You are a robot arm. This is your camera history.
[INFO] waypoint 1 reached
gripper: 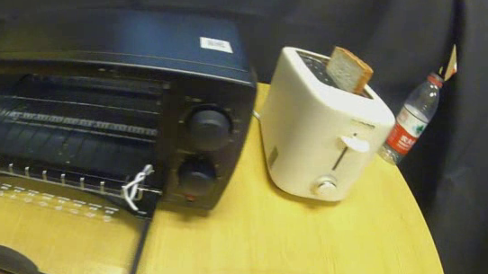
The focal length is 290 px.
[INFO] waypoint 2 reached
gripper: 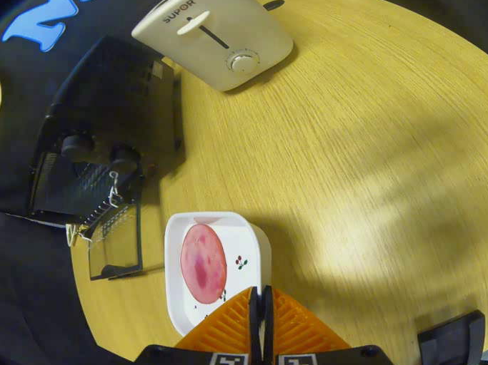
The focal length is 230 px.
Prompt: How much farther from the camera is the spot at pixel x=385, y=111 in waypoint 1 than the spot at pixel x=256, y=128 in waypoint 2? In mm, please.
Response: 78

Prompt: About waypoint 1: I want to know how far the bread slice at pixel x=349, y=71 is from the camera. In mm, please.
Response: 380

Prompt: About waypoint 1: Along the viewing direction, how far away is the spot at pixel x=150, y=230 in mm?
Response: 289

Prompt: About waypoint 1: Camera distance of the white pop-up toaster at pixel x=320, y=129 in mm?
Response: 336

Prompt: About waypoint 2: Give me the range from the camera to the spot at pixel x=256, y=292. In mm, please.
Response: 126

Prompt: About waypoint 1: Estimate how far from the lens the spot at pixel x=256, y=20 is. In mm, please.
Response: 626

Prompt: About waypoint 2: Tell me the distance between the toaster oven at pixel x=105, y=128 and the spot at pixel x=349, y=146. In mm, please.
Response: 268

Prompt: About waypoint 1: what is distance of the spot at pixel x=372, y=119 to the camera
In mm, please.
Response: 328

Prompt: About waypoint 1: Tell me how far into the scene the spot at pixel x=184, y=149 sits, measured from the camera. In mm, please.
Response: 265

